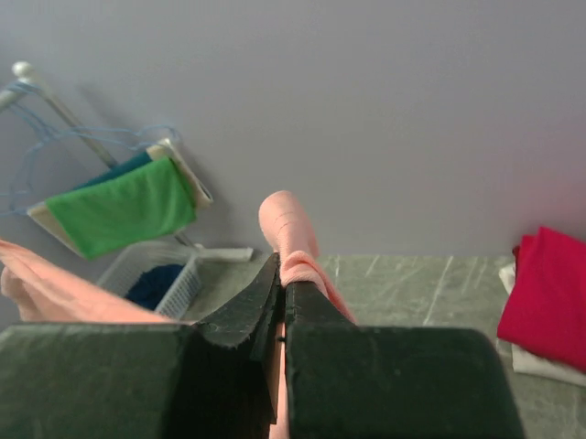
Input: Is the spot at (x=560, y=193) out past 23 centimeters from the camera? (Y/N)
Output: Y
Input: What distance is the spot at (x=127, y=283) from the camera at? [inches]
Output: 38.1 inches
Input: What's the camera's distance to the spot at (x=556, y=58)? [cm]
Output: 42.4 centimeters
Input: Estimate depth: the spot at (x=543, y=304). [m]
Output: 0.532 meters
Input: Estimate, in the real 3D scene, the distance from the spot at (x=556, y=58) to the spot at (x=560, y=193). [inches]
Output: 8.8 inches
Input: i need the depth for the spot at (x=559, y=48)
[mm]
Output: 416 millimeters
